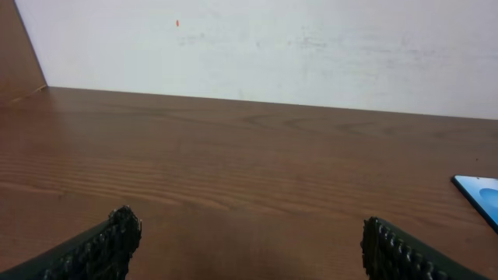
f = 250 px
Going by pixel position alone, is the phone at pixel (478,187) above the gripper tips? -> yes
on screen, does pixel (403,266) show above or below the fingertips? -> below
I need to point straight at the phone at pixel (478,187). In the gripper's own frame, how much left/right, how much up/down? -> 33.4 cm right; 15.3 cm down
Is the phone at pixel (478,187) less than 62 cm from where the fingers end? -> yes
